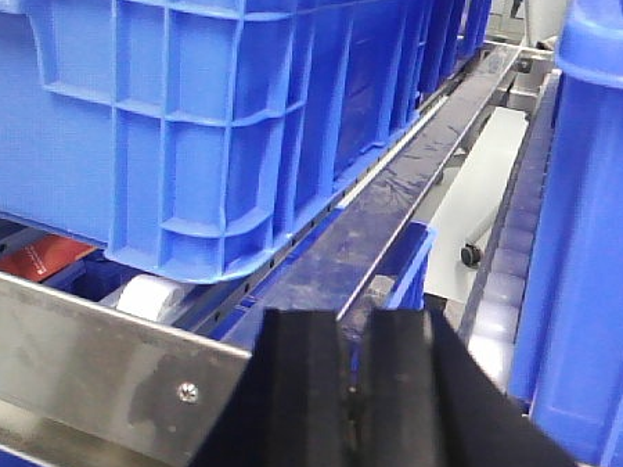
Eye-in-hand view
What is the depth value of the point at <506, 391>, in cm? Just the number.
29.7
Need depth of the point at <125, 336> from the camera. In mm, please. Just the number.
296
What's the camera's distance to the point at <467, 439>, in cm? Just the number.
8.1
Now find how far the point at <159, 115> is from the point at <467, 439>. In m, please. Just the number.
0.249
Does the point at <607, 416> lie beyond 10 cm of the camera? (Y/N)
Y
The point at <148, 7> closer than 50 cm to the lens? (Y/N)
Y
